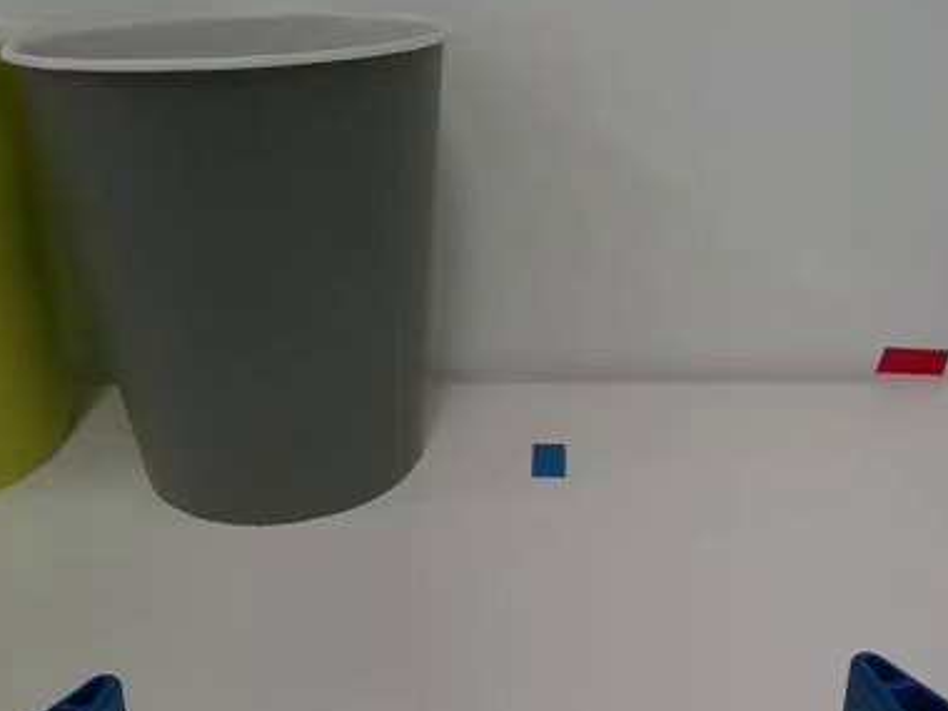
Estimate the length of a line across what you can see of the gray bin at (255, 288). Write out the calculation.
Physical span: about 28.9 cm
Edges: (223, 18), (223, 522)
Span in pixels = 522 - 18 = 504 px
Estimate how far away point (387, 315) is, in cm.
47.9
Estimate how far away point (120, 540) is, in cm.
51.0
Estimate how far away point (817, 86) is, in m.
0.54
